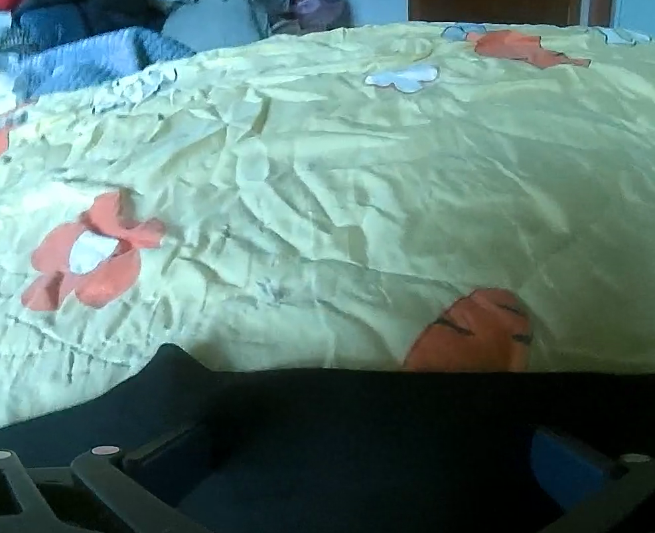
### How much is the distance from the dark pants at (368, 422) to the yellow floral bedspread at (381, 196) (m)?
0.137

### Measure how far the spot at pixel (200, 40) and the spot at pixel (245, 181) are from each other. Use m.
1.567

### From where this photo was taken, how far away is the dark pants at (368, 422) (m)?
0.143

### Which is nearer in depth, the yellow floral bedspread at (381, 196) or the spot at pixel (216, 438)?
spot at pixel (216, 438)

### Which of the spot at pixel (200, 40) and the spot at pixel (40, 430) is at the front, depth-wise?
spot at pixel (40, 430)

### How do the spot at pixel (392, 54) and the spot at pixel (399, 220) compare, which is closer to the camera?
spot at pixel (399, 220)

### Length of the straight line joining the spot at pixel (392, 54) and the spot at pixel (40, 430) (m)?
0.423

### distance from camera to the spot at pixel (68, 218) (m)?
0.282

